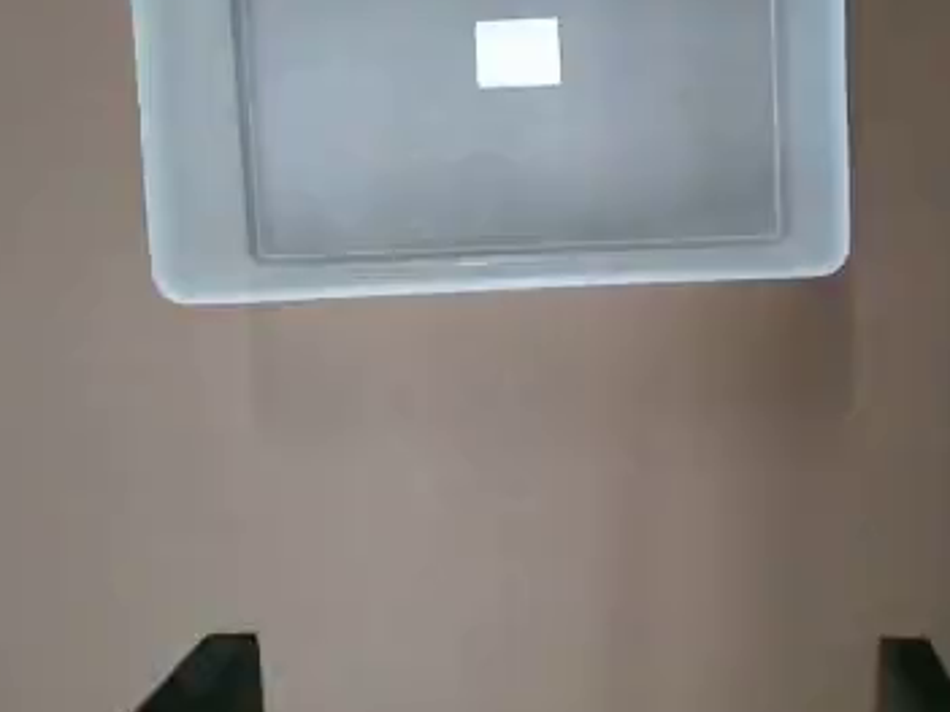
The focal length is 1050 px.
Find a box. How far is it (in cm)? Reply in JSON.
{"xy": [818, 31], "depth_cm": 49.8}
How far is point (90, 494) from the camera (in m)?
0.59
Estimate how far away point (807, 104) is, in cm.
52.8
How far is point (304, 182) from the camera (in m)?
0.58
